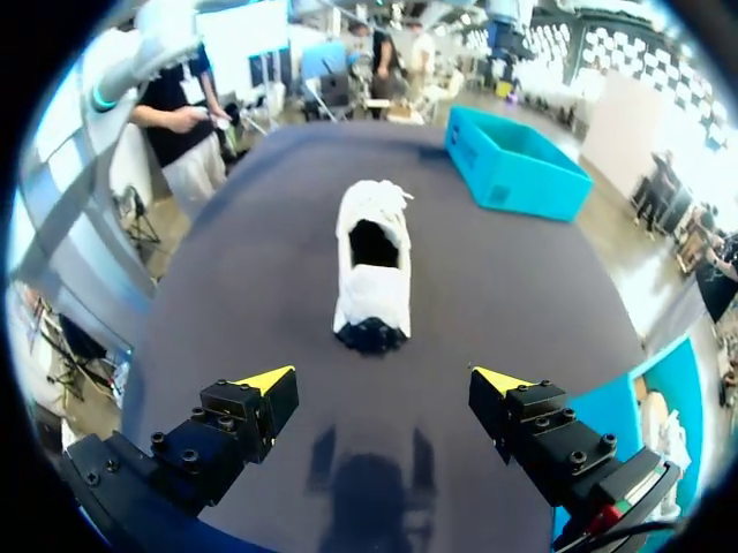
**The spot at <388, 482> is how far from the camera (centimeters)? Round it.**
19 centimeters from the camera.

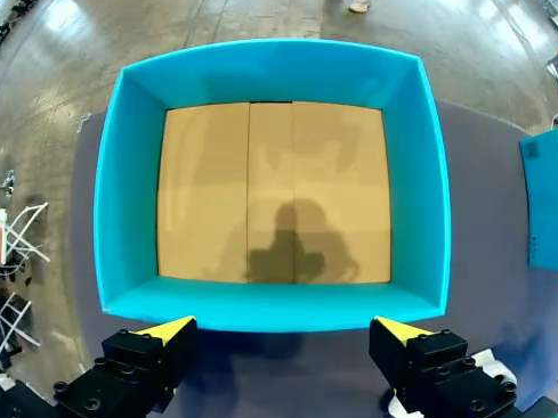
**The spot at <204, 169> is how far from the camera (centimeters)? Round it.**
35 centimeters from the camera.

